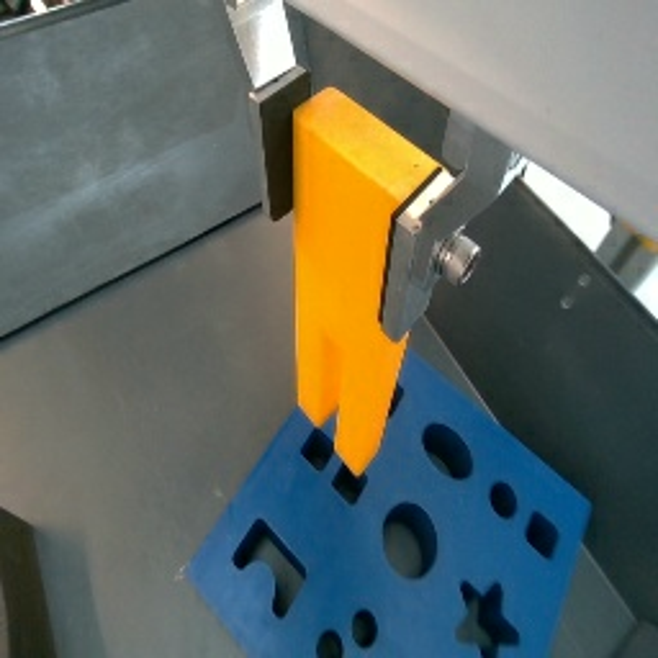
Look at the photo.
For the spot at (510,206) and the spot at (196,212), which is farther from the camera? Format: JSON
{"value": "spot at (196,212)"}

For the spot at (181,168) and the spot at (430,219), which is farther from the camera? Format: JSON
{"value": "spot at (181,168)"}

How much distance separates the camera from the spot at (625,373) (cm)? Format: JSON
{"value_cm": 30.3}

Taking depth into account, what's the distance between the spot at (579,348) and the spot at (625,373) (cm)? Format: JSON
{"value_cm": 3.4}

